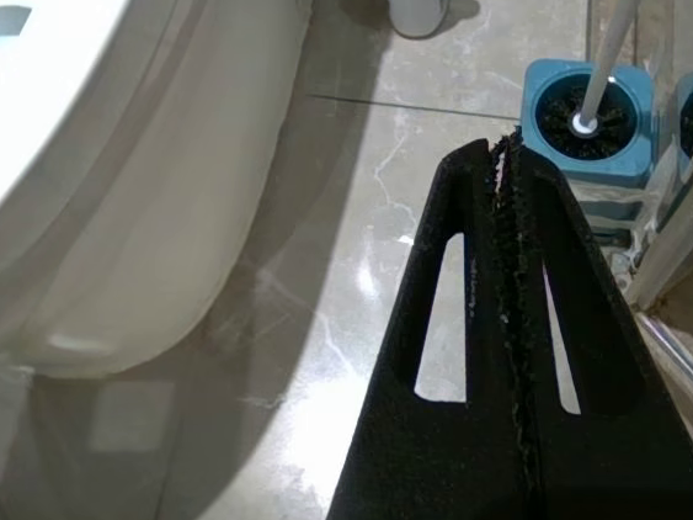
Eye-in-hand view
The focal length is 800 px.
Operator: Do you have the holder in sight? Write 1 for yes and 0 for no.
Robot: 1
